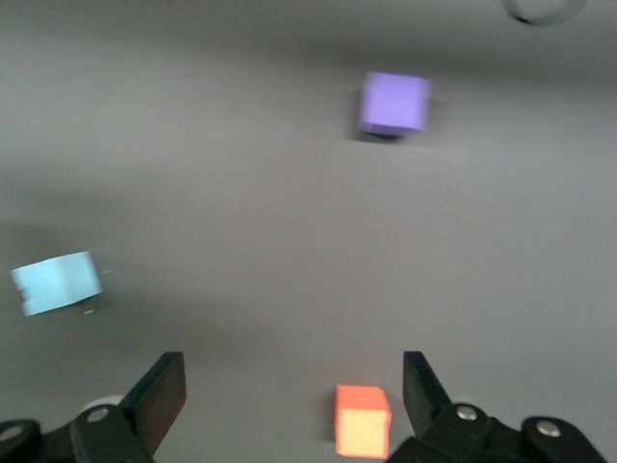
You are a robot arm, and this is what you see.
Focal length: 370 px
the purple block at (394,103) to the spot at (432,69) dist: 0.106 m
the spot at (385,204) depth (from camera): 0.507 m
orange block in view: Yes
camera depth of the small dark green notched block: Small dark green notched block not visible
